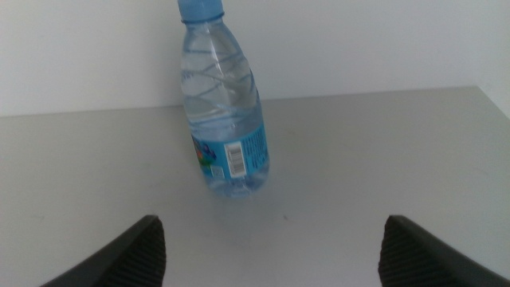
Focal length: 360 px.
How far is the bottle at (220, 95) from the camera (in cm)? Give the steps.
Real size ≈ 6.7 cm
Opposite edges: (184, 103), (257, 89)
Size in pixels = sqrt((257 - 184)^2 + (103 - 89)^2) = 74 px
Depth = focal length * real size / size in pixels = 360 * 6.7 / 74 = 32.6 cm
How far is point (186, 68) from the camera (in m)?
0.307
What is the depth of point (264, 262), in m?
0.273
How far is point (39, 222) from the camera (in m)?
0.342
